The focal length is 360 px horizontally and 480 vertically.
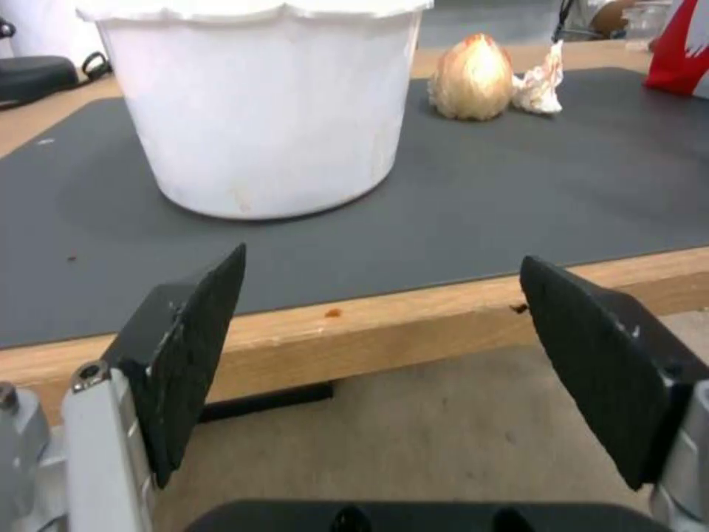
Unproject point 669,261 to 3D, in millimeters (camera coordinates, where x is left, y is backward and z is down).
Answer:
(-173, -195, -3)

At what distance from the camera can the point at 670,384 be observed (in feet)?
0.233

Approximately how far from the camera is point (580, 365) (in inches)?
3.76

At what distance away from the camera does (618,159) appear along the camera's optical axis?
11.48 inches

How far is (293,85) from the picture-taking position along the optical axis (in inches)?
7.18

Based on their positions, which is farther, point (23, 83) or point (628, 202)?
point (23, 83)

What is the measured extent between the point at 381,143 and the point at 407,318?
0.346 ft

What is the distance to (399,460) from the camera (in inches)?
37.12

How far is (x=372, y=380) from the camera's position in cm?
115.5

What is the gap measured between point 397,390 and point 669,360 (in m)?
1.088

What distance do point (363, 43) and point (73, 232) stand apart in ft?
0.653

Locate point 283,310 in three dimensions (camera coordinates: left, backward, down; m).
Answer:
(0.034, -0.174, 0.015)

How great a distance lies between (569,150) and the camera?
1.005 ft

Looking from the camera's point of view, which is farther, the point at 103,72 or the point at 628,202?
the point at 103,72

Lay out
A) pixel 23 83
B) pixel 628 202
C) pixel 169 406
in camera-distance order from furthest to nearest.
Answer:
pixel 23 83, pixel 628 202, pixel 169 406

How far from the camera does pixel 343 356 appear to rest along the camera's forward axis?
6.70 inches

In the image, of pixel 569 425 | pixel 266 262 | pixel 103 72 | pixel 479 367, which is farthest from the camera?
pixel 479 367

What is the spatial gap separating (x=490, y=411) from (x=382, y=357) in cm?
99.5

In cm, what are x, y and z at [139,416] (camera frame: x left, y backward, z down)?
(4.6, -7.5, 2.4)

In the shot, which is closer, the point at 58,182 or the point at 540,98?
the point at 58,182

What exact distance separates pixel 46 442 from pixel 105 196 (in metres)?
0.225

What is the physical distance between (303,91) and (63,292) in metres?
0.146

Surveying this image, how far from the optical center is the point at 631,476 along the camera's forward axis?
8.0cm
